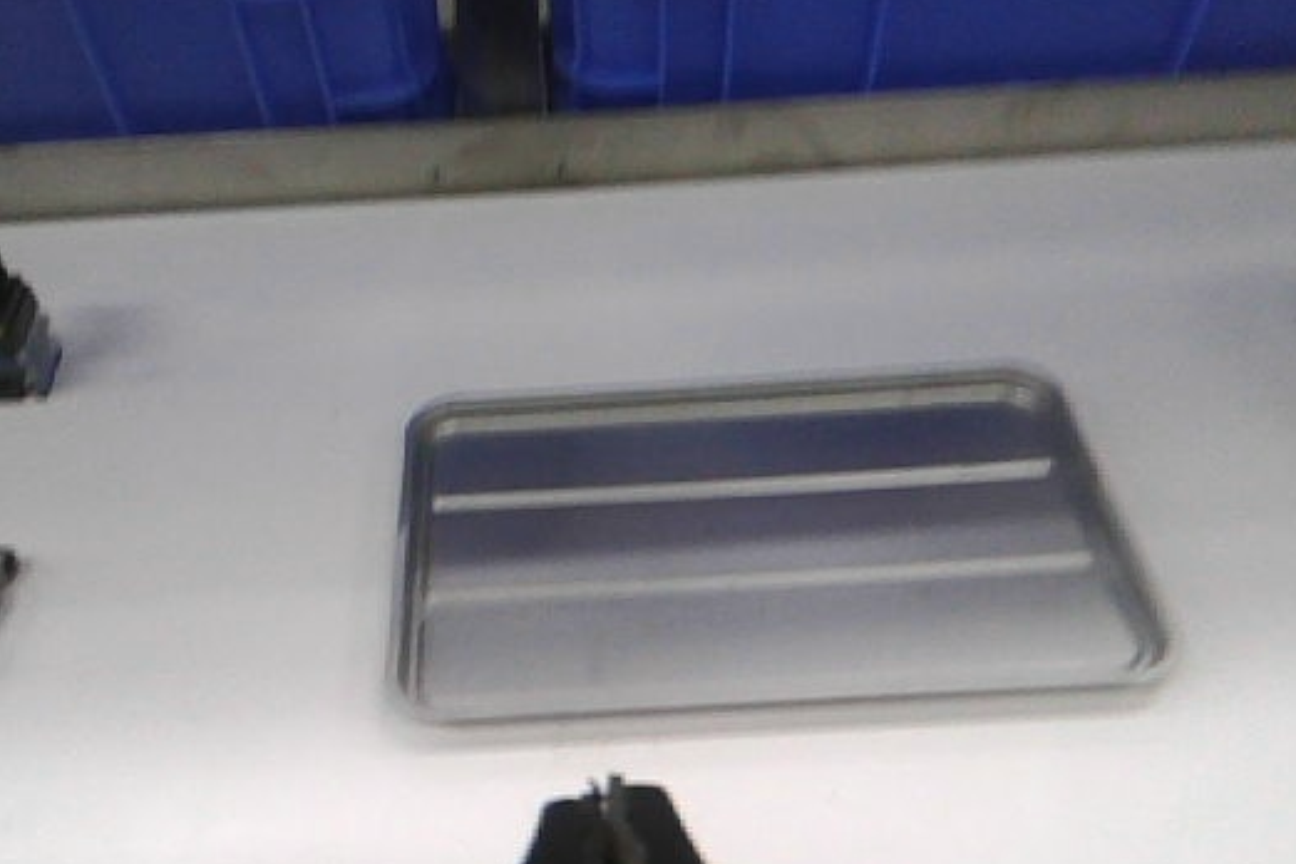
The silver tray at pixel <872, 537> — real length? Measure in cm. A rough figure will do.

23 centimetres

